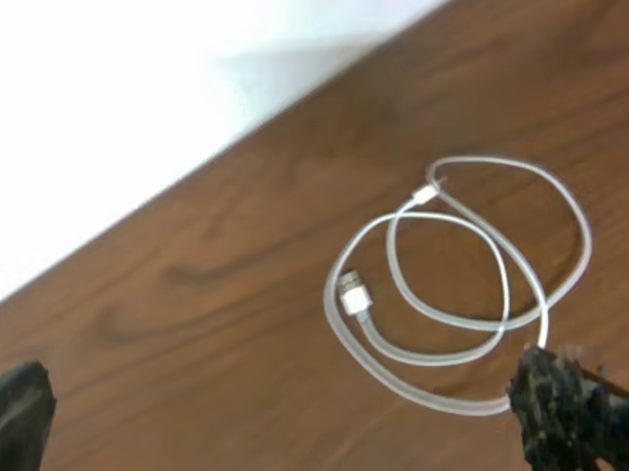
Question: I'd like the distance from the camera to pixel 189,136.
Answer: Somewhere near 33.9 centimeters.

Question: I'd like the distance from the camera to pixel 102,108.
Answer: Somewhere near 27.7 centimeters.

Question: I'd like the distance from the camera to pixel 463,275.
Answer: Somewhere near 29.5 centimeters.

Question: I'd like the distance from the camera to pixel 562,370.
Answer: Somewhere near 8.5 centimeters.

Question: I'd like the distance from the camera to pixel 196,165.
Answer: Somewhere near 36.7 centimeters.

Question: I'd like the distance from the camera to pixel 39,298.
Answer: Somewhere near 37.2 centimeters.

